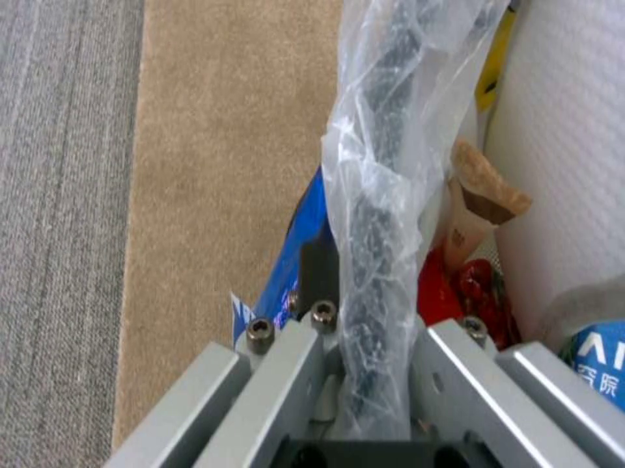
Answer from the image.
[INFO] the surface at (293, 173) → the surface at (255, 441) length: 0.44 metres
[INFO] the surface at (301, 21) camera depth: 0.59 metres
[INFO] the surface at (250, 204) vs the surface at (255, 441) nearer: The surface at (255, 441)
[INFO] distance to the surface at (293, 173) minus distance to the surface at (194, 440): 0.42 metres
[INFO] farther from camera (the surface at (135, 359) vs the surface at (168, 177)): The surface at (168, 177)
